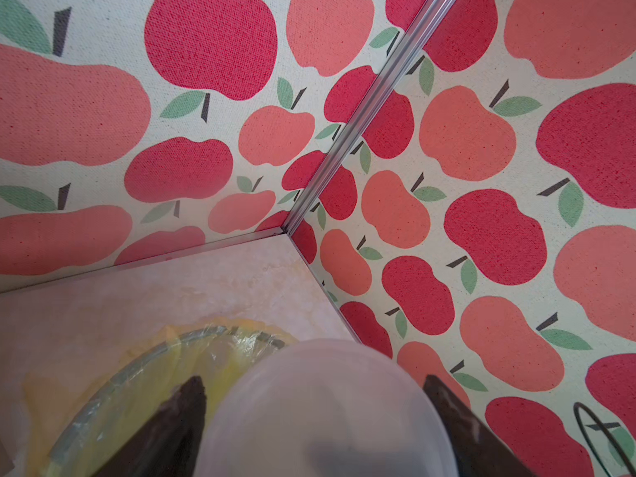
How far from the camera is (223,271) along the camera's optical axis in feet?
2.041

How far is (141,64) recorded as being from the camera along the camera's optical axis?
0.321m

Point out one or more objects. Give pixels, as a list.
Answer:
- frosted round lid [322, 427]

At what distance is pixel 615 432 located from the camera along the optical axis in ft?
1.586

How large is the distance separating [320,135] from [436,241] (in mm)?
345

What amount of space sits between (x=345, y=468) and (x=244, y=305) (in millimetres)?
557

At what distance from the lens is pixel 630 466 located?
1.571 ft

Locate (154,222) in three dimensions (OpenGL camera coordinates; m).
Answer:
(-0.306, 0.028, -0.513)

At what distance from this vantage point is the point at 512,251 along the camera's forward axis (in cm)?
52.7

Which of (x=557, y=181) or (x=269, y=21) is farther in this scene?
(x=557, y=181)

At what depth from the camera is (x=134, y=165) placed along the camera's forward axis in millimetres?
407

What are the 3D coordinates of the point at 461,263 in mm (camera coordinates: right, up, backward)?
(300, -49, -588)

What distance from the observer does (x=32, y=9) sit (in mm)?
237

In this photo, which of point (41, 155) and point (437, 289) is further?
point (437, 289)

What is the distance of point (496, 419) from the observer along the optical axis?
0.599 m

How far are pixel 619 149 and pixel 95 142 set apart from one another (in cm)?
74.3

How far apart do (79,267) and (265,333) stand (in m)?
0.415

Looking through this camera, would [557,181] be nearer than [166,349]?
No
